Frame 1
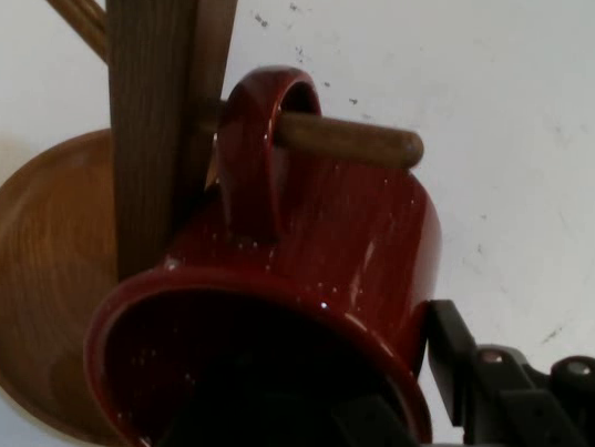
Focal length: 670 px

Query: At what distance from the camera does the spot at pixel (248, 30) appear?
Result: About 394 mm.
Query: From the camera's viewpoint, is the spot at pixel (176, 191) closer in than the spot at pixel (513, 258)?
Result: Yes.
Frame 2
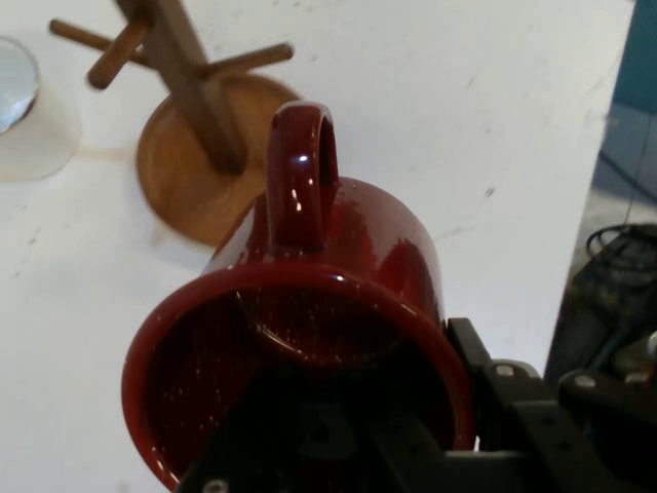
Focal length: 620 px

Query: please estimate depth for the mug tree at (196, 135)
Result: About 422 mm.
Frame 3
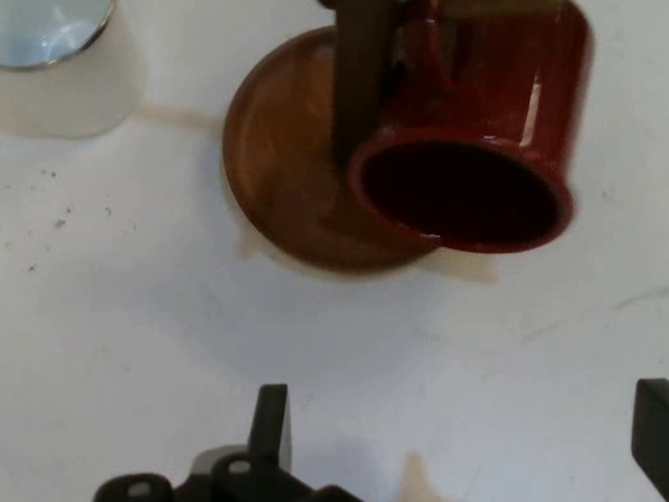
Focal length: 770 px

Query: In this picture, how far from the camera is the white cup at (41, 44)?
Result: About 412 mm.
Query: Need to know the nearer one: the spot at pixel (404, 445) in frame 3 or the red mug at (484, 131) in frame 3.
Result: The red mug at (484, 131) in frame 3.
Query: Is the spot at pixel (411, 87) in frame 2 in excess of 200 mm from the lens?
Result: Yes.
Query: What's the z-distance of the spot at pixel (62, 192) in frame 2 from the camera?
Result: About 508 mm.
